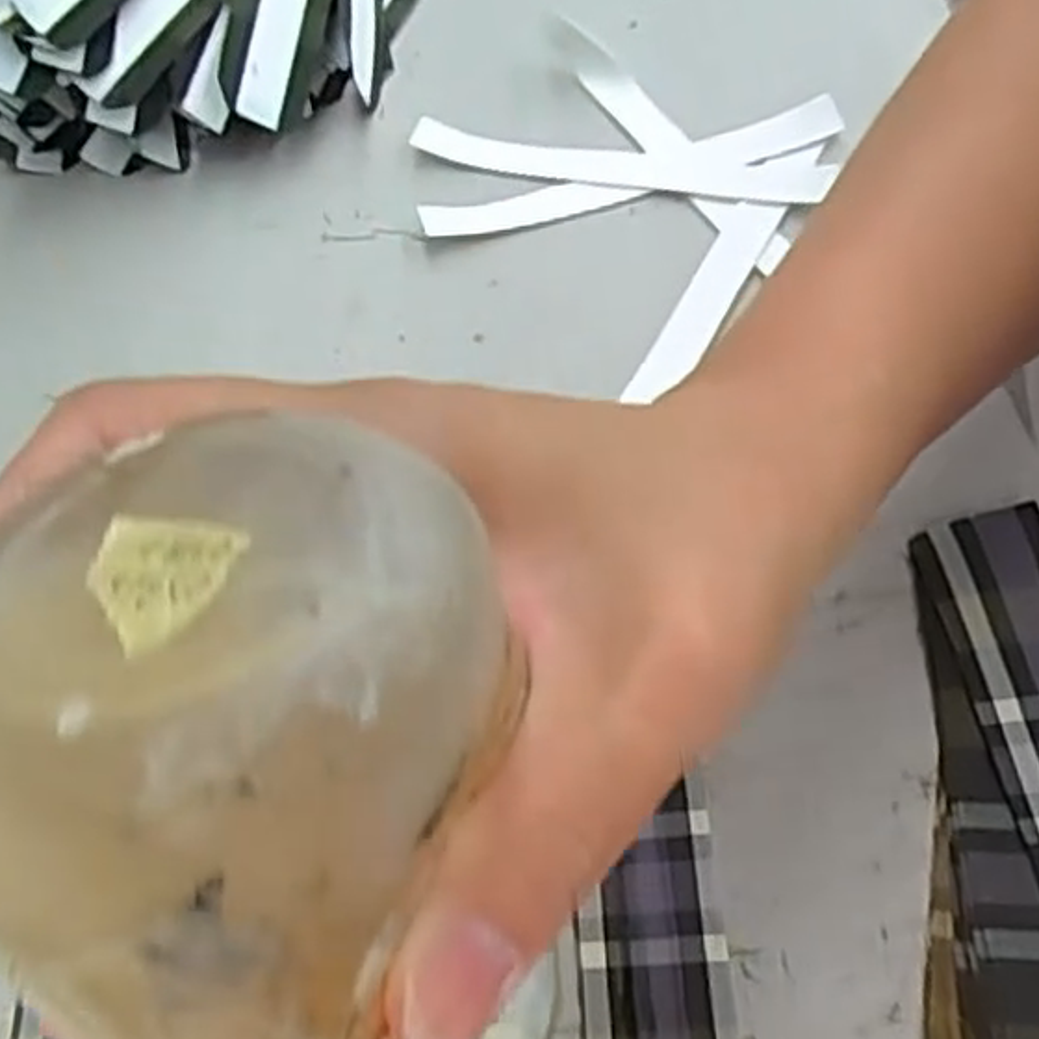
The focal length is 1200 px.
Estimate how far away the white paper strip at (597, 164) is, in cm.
40.0
